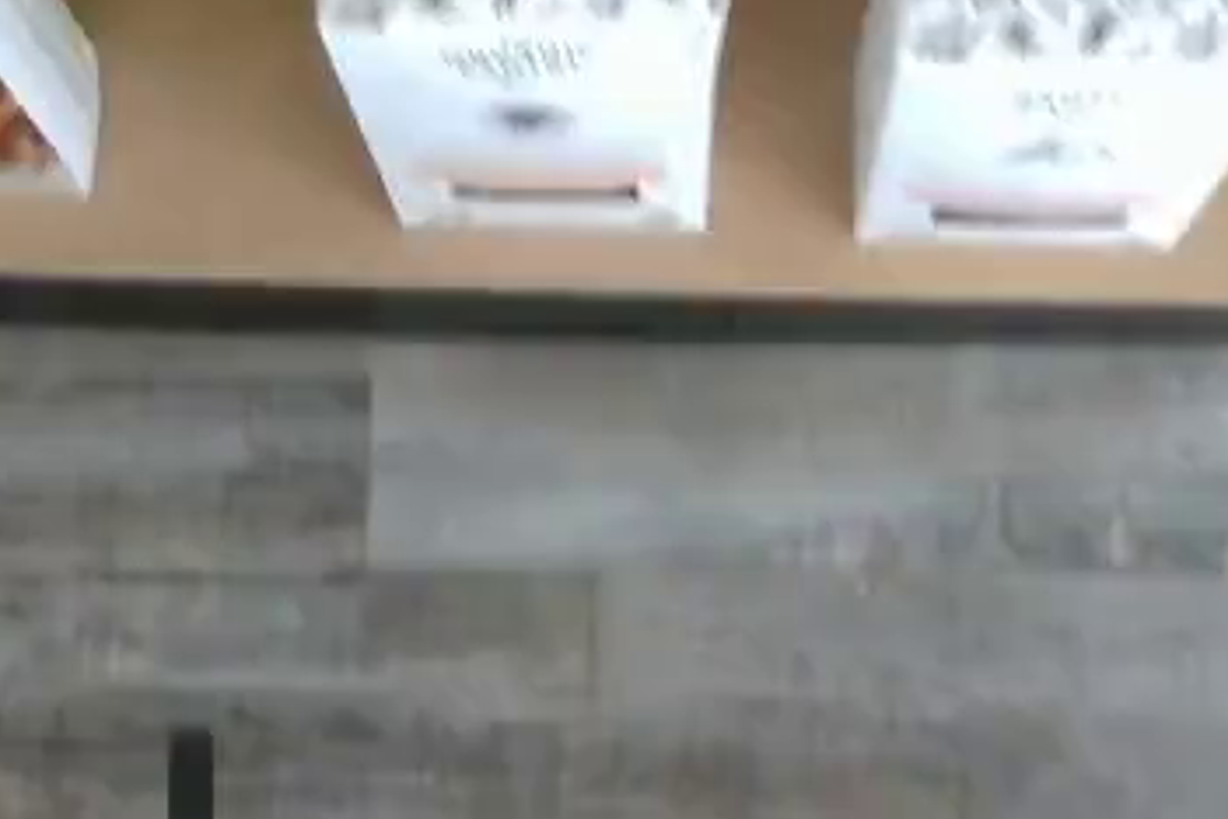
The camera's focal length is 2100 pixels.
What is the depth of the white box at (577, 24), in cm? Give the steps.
Physical size ≈ 12.2 cm
Opposite edges: (320, 24), (722, 24)
Size in the image = 722 - 320 = 402 px
Distance from the camera = focal length · physical size / size in the image = 2100 · 12.2 / 402 = 63.7 cm
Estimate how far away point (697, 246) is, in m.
0.816
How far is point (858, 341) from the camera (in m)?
0.879
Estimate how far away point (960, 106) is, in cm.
66.4
